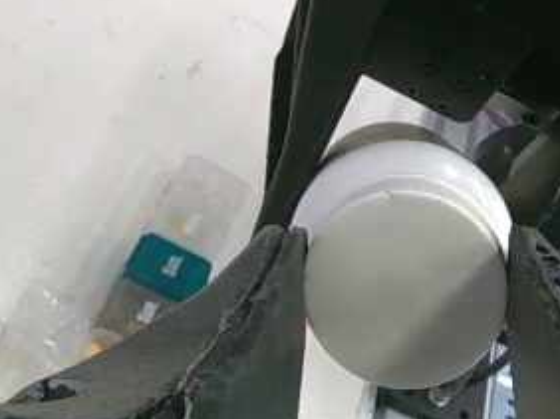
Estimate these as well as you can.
### How much distance separates the camera from point (469, 203)? Answer in cm. Answer in a sentence.
From the lens, point (469, 203) is about 14cm away.

### I want to know how far point (304, 161) is from the camera. Answer in cm. Answer in a sentence.
Point (304, 161) lies at roughly 18cm from the camera.

### Which one is more in the foreground, point (457, 243) or point (120, 86)? Answer in a sentence.
Of point (457, 243) and point (120, 86), the camera is closer to point (457, 243).

### How much farther off is point (62, 189) than point (324, 316)? Answer in cm. Answer in a sentence.
The difference in camera distance, point (62, 189) minus point (324, 316), is 33cm.

### how far is point (342, 126) from point (62, 189) in real life
Answer in cm. Answer in a sentence.
Measured in 3D, the distance from point (62, 189) to point (342, 126) is 19cm.

### What's the camera depth reading for point (342, 126)? Answer in cm. Answer in a sentence.
From where the picture was taken, point (342, 126) is about 54cm away.

